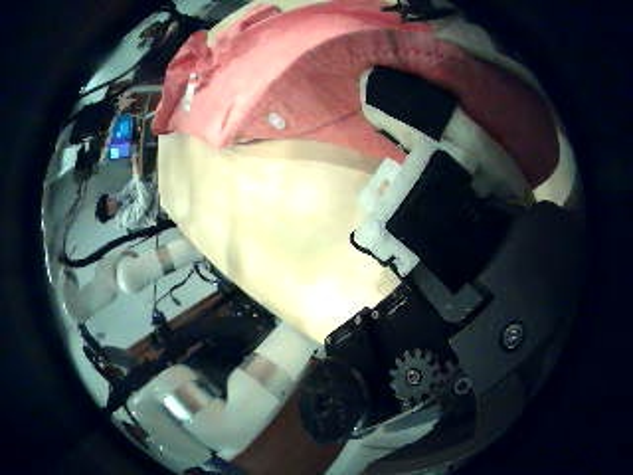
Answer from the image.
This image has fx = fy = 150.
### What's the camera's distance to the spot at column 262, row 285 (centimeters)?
That's 25.6 centimeters.

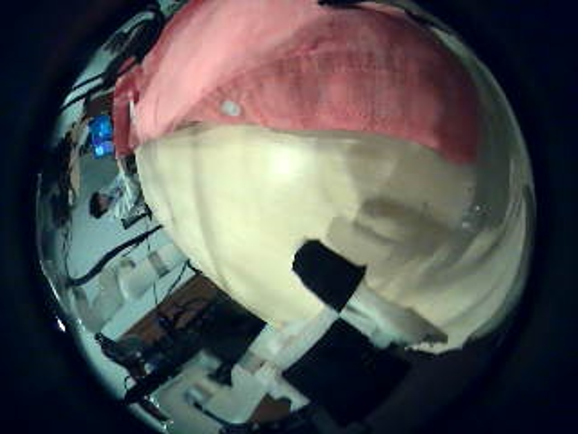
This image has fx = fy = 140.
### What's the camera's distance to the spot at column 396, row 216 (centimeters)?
That's 6.1 centimeters.

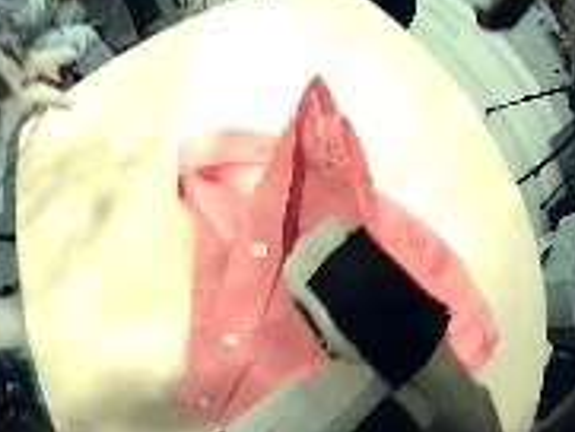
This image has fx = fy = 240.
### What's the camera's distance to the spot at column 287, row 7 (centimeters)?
That's 33.7 centimeters.

